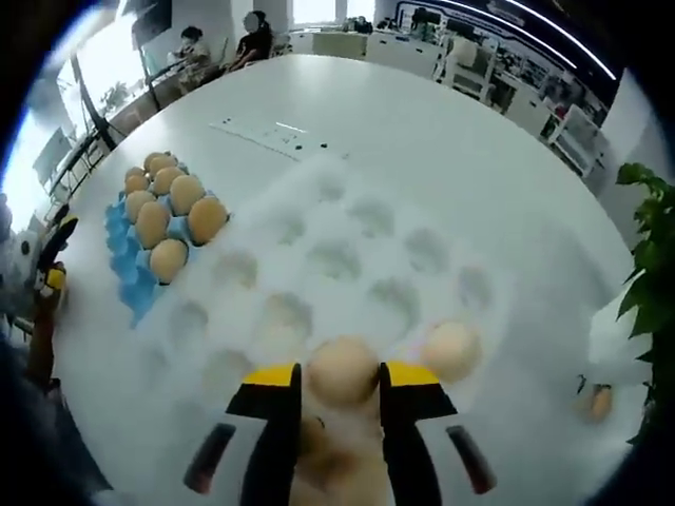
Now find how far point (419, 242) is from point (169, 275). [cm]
20.5

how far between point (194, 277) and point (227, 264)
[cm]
3.0

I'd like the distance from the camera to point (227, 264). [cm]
15.4

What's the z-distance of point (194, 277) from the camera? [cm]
14.6

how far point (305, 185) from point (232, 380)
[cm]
16.7

